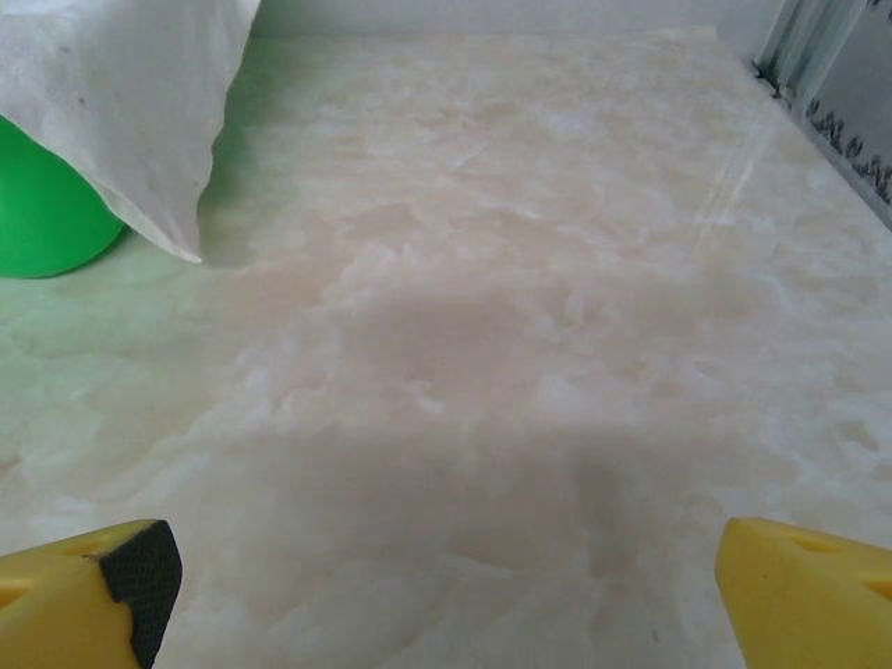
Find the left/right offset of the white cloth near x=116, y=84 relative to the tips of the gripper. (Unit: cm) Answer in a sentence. Lining my fingers up with the white cloth near x=116, y=84 takes a sideways move of 11.1 cm to the left.
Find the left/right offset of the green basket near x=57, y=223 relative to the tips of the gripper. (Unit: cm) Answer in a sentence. Lining my fingers up with the green basket near x=57, y=223 takes a sideways move of 15.5 cm to the left.
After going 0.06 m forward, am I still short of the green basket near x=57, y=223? yep
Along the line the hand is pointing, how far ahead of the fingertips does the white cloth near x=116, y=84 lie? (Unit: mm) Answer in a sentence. The approach-axis offset between the TCP and the white cloth near x=116, y=84 is 133 mm.
